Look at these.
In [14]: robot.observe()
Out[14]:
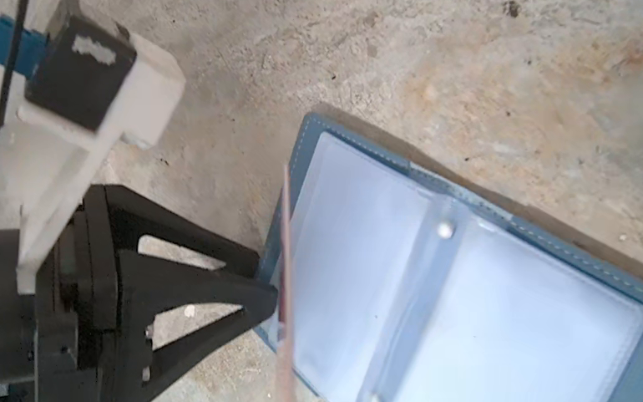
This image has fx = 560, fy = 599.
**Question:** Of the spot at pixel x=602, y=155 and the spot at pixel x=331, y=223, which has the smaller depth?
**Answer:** spot at pixel x=602, y=155

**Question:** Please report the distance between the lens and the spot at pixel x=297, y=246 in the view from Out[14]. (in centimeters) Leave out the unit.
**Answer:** 26.7

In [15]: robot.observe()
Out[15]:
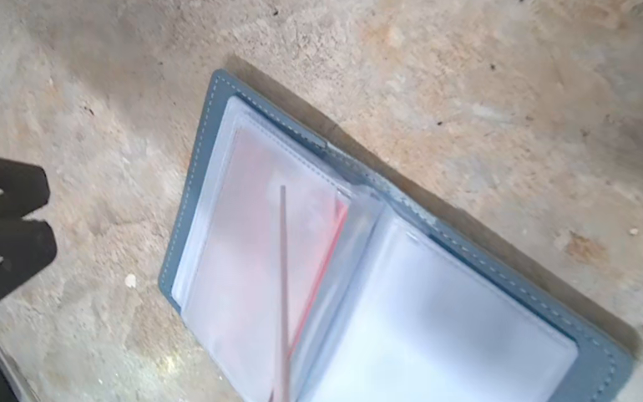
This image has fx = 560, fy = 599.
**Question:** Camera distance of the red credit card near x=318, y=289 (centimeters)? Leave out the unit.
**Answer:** 19.7

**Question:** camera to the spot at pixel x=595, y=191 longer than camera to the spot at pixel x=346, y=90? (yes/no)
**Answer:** No.

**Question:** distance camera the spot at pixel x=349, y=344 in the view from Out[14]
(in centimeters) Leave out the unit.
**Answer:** 24.7

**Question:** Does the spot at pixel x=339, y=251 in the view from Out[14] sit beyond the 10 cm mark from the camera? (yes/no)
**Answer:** Yes.

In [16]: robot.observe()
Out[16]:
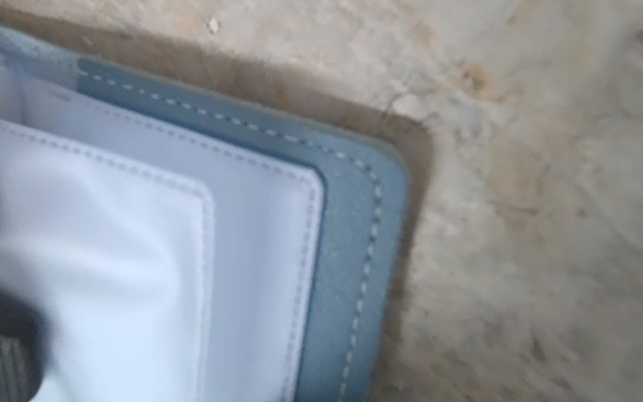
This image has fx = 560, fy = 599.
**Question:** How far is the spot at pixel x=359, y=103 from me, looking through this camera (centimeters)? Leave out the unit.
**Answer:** 8.0

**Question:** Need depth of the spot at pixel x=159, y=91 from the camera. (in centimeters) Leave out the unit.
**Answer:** 8.9

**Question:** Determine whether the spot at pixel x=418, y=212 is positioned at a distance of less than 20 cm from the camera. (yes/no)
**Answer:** Yes.

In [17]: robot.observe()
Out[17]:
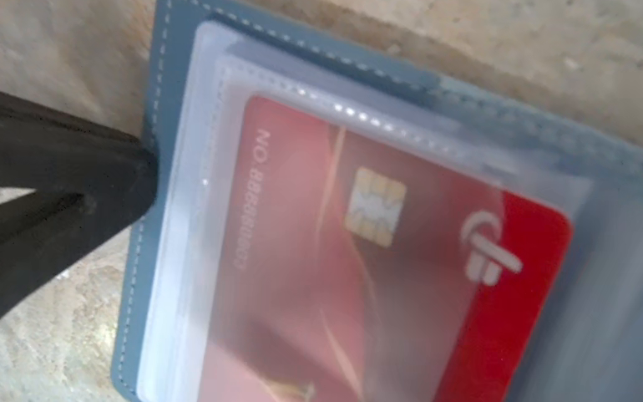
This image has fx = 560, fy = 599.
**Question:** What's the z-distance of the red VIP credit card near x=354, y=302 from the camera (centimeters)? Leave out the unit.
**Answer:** 10.4

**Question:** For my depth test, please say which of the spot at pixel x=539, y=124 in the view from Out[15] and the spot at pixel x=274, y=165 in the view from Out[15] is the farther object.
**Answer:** spot at pixel x=274, y=165 in the view from Out[15]

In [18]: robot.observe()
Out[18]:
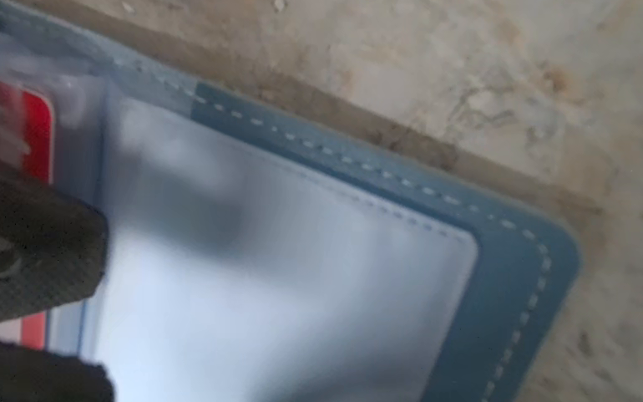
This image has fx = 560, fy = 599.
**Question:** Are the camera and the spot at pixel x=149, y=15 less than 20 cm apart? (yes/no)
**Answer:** Yes.

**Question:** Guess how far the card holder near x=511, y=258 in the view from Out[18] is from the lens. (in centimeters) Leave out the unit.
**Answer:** 8.1

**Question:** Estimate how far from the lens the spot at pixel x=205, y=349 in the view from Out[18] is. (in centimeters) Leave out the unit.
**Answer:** 10.0

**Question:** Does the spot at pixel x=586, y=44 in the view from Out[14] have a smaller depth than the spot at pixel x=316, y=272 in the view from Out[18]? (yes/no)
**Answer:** No.

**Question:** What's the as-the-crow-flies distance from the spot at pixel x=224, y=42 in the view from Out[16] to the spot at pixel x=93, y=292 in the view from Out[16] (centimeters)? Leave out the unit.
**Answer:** 4.8

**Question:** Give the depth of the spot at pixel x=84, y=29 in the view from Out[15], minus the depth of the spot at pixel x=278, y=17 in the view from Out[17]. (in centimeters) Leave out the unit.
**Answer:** 17.0

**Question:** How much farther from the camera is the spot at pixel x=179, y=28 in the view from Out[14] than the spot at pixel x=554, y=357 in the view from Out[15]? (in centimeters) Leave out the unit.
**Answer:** 17.1

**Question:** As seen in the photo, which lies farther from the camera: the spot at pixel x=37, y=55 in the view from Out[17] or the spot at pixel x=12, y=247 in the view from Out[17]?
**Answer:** spot at pixel x=37, y=55 in the view from Out[17]

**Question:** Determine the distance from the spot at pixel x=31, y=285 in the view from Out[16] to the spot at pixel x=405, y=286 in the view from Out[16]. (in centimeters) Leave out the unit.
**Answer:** 6.7

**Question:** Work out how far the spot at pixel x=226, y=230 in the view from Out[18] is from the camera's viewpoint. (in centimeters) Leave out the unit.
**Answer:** 9.2

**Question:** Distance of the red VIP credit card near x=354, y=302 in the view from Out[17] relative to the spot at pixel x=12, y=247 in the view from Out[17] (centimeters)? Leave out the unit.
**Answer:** 6.9

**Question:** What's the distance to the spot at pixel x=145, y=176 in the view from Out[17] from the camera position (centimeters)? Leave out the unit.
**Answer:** 11.9

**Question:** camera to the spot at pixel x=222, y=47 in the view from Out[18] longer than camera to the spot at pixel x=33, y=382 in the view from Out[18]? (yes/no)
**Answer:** Yes.

